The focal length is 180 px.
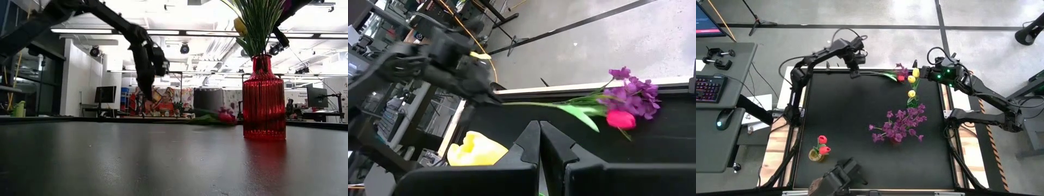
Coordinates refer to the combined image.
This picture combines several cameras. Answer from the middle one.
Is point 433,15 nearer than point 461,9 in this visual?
Yes

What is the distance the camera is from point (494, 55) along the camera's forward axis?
302.7cm

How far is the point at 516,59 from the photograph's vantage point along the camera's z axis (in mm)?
2456

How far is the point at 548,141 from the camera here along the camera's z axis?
0.080 metres

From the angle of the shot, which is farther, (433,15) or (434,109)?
(434,109)

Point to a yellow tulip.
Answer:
[476, 148]

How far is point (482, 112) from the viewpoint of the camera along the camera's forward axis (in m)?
0.739

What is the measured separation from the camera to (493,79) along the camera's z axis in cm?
263.7

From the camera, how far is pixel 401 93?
1.159 m

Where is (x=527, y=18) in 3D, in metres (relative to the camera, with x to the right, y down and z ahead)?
(0.039, -1.271, 2.821)

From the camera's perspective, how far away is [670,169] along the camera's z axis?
0.035m

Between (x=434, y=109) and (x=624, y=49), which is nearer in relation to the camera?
(x=624, y=49)

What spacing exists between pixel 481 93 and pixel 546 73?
1528mm

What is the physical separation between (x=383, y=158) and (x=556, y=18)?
2.291 metres

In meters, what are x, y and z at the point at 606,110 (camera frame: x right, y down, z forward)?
(0.163, 0.026, 0.353)

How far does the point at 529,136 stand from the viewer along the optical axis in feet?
0.265

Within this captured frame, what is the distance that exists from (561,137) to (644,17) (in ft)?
5.805

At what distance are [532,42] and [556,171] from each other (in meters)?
2.447
